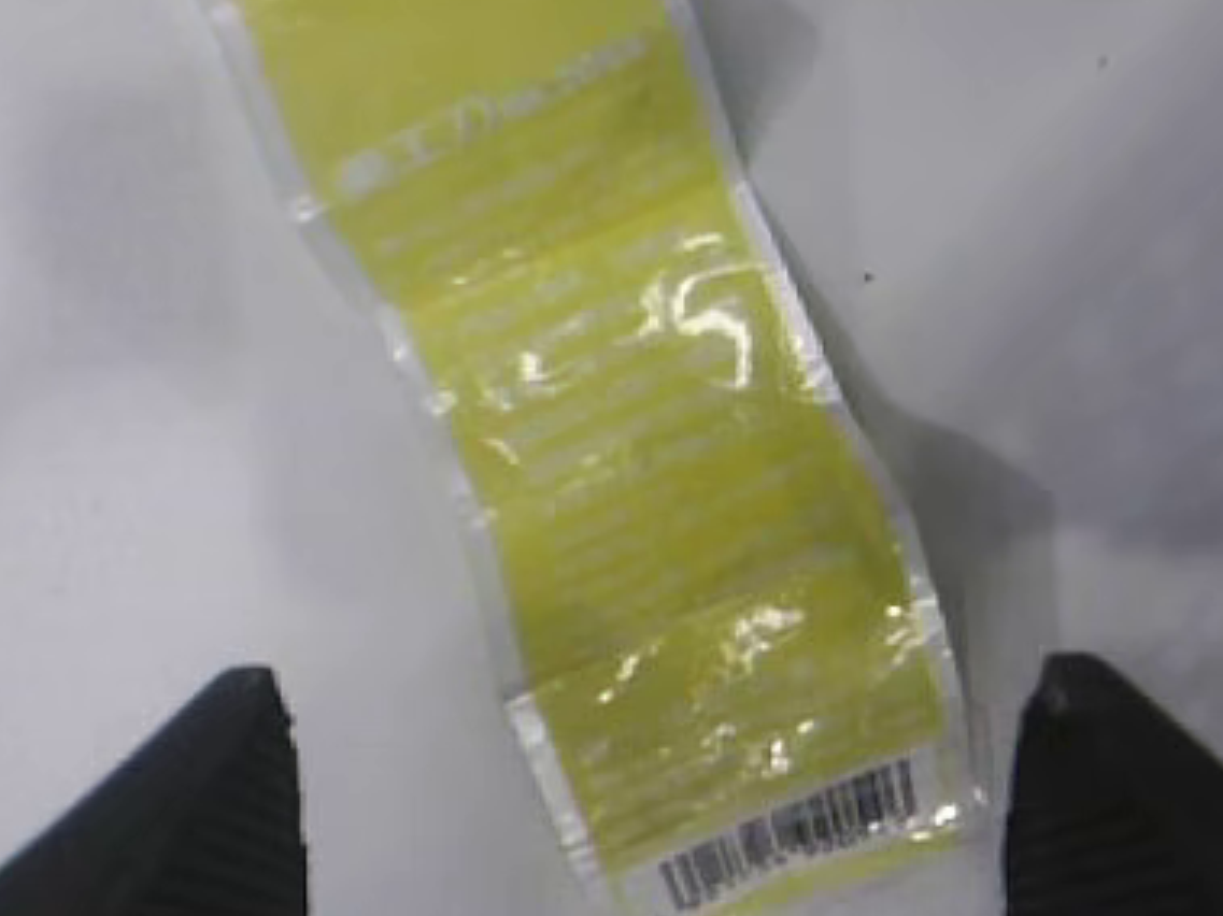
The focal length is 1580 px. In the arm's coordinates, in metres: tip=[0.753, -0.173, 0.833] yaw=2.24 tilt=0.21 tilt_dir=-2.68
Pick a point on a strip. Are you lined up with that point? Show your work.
Strip: pixel (598, 378)
Going straight down, the gripper lands at: (628, 587)
Error right in the picture ≈ -0.002 m
Error up in the picture ≈ 0.018 m
Picture right, in the arm's axes = (cos(yaw), sin(yaw)) = (cos(2.24), sin(2.24)) = (-0.620, 0.784)
Picture up, in the arm's axes = (-sin(yaw), cos(yaw)) = (-0.784, -0.620)
Move = error right × picture right + error up × picture up = -0.002 × (-0.620, 0.784) + 0.018 × (-0.784, -0.620) = (-0.013, -0.013) m
New position = tip + move = (0.753, -0.173) + (-0.013, -0.013) = (0.740, -0.186) m
Length of the move = √((-0.013)² + (-0.013)²) = 0.018 m
Lined up (within 0.02 m)? 0.018 < 0.02, so yes
